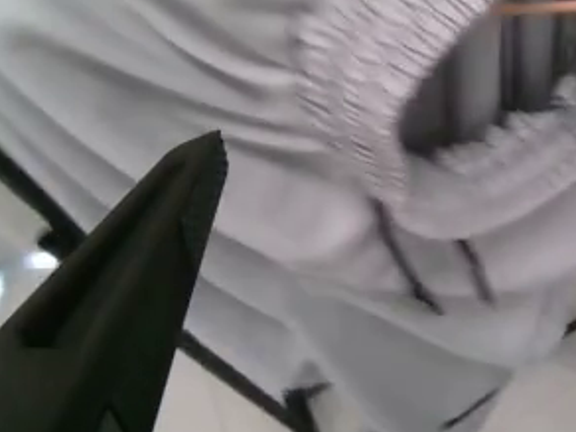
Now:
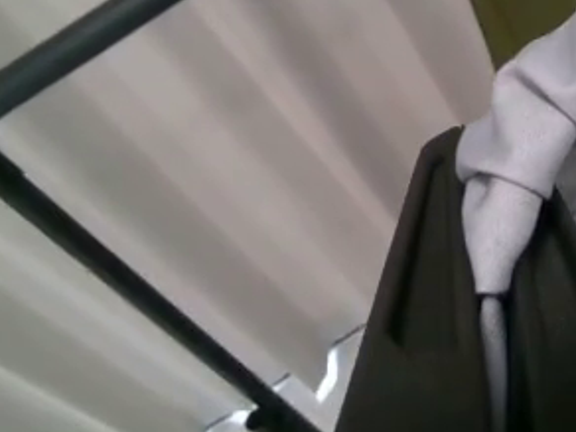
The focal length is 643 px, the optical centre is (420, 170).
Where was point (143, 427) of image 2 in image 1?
out of view
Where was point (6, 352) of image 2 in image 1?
out of view
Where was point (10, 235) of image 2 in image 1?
out of view
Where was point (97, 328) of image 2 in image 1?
out of view
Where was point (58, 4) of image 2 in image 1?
out of view
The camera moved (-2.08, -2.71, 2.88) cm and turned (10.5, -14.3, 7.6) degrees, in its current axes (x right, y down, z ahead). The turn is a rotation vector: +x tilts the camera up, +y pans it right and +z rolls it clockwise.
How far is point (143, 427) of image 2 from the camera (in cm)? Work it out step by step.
Same point in image 1: out of view, so can't triangulate
Depth ≈ 152.9 cm
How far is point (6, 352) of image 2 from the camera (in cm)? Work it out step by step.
Same point in image 1: out of view, so can't triangulate
Depth ≈ 129.5 cm
